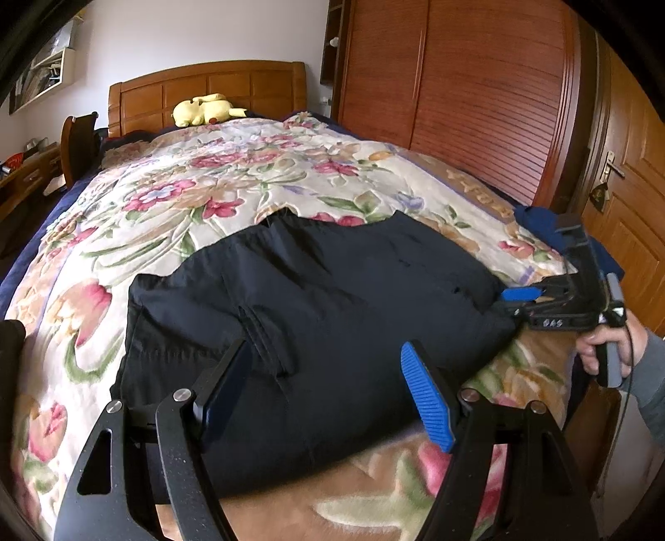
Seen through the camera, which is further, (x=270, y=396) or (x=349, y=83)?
(x=349, y=83)

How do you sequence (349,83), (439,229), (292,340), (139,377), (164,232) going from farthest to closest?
(349,83), (439,229), (164,232), (292,340), (139,377)

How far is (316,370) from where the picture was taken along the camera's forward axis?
178 mm

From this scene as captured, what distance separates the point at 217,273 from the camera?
0.263 metres

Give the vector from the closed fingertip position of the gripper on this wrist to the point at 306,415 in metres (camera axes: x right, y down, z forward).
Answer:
(-0.011, 0.053, 0.019)

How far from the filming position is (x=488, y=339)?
0.211 metres

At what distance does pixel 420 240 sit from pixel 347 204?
0.196m

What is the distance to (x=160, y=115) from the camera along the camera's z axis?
3.681 feet

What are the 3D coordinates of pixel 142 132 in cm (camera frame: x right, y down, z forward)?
(-108.4, -87.3, 104.2)

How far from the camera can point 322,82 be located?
154.6 centimetres

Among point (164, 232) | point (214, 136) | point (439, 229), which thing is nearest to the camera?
point (164, 232)

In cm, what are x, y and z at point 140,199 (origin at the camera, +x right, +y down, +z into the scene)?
(-47.8, -20.7, 51.3)

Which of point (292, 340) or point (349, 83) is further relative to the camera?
point (349, 83)

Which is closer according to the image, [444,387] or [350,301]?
[444,387]

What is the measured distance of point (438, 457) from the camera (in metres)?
0.151

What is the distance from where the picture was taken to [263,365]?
17.7 cm

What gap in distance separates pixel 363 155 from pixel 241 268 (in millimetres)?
674

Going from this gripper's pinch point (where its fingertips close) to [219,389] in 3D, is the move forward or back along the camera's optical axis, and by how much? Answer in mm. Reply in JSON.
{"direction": "back", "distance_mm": 56}

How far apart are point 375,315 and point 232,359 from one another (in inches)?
6.54

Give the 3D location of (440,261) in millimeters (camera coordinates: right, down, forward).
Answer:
(163, -26, 335)

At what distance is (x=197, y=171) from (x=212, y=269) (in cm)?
58.9

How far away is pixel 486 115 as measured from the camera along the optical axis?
638 millimetres

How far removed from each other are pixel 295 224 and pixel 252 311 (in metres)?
0.187

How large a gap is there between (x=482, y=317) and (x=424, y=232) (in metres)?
0.212

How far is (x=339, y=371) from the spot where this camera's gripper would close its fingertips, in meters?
0.058

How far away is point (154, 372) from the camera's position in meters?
0.142

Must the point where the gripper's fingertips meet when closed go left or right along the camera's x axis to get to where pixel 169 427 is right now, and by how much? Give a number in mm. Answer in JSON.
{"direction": "left", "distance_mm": 44}
